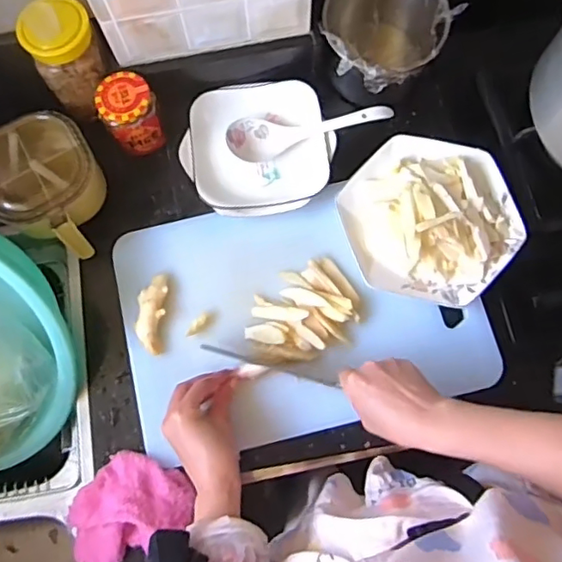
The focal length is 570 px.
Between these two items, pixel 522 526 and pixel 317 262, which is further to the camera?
pixel 317 262

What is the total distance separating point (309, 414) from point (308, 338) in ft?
0.306

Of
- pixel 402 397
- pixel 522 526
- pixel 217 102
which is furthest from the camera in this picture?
pixel 217 102

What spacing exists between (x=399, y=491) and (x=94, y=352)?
0.402 meters

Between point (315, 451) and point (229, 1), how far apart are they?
530 mm

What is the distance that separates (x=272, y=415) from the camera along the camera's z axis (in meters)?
0.696

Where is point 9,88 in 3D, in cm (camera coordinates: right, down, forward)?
(-39.6, -28.2, 80.9)

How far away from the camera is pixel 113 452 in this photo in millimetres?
691

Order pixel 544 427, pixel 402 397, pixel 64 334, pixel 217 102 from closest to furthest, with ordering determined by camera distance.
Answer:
pixel 544 427
pixel 402 397
pixel 64 334
pixel 217 102

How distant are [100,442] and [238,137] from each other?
413mm

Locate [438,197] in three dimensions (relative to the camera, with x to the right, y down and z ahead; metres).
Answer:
(0.188, -0.101, 0.681)

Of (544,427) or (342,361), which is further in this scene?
(342,361)

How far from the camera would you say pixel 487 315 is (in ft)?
2.339

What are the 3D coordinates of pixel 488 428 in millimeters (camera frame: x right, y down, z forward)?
(184, 130, 523)

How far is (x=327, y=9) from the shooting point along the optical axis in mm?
716

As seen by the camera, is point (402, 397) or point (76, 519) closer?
point (402, 397)

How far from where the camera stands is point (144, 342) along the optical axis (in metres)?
0.694

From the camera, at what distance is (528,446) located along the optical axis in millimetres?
495

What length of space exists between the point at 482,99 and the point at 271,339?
0.440 meters

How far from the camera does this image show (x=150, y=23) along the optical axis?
2.089 ft

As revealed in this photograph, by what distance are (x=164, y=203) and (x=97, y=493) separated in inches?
14.28

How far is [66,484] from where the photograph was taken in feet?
2.344

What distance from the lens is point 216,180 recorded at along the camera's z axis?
735 millimetres
